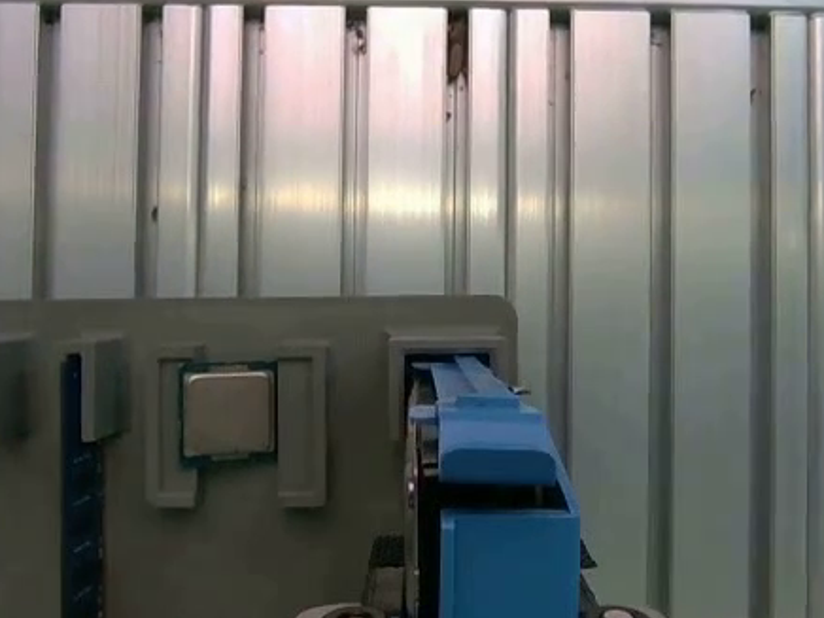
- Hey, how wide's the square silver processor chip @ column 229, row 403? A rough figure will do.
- Looks like 0.03 m.
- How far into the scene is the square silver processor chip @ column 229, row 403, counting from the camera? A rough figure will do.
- Approximately 0.27 m.
